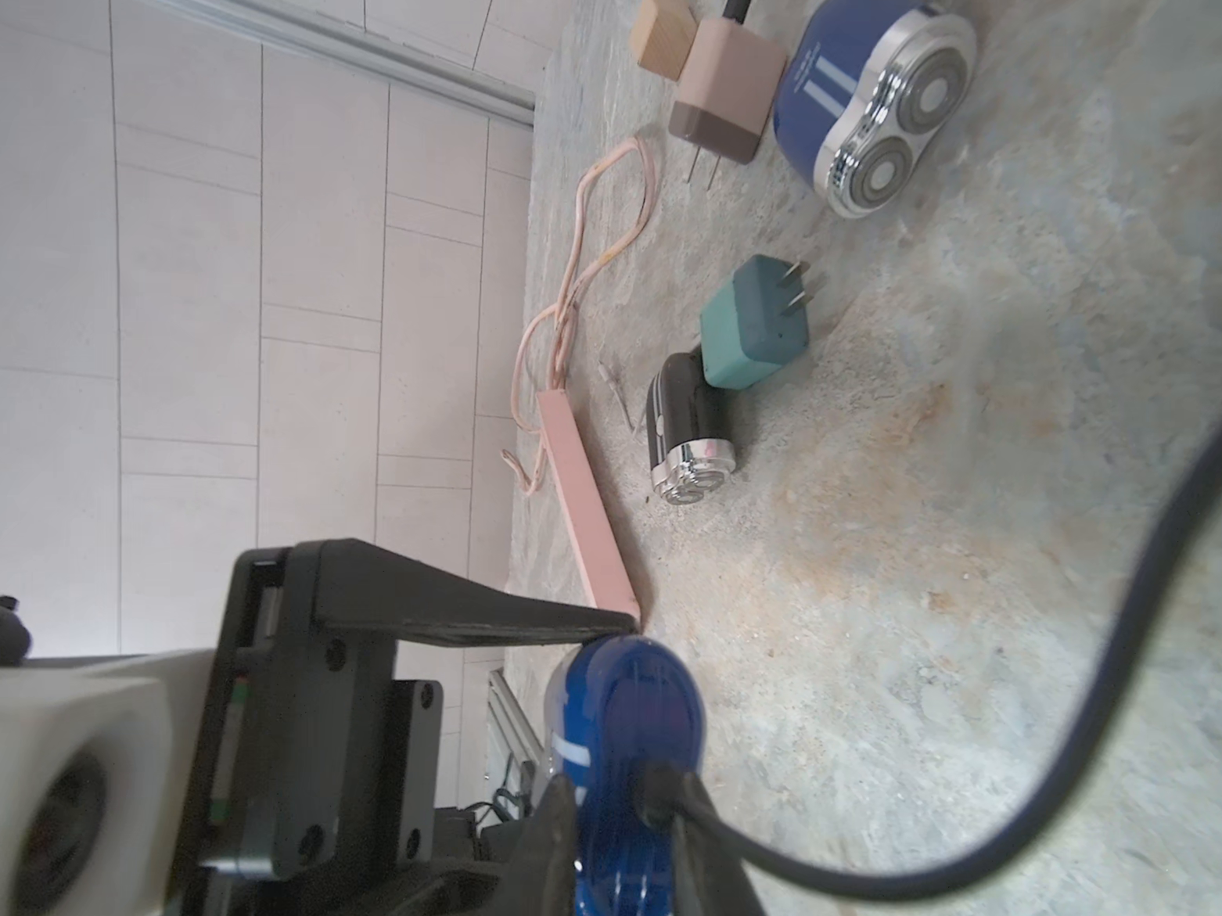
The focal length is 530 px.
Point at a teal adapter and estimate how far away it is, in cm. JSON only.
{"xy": [757, 307], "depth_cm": 22.7}
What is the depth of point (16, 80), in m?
0.525
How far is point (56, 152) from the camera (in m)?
0.541
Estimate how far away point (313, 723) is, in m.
0.125
